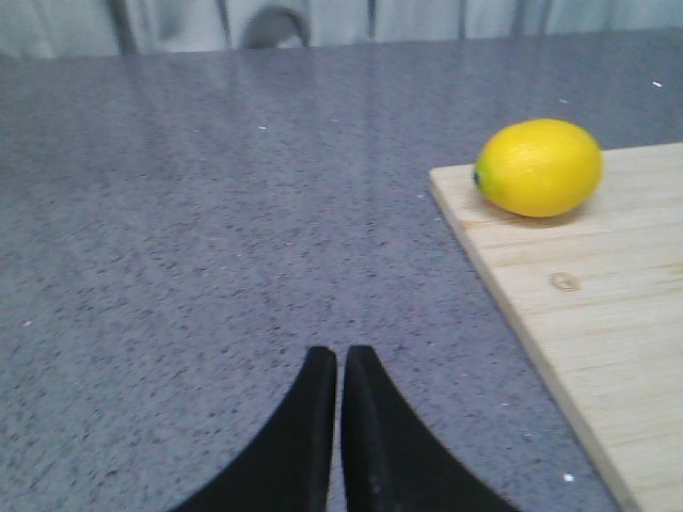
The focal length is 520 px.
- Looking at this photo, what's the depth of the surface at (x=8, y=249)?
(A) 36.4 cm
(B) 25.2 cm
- A
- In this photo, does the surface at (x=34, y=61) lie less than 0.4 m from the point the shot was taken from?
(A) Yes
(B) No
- B
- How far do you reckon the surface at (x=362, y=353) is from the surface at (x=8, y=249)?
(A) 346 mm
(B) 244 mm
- A
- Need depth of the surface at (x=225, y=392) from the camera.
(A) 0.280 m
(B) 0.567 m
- A
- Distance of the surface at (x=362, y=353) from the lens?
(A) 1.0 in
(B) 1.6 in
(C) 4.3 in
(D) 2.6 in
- C
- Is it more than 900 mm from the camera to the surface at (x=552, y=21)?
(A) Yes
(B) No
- B
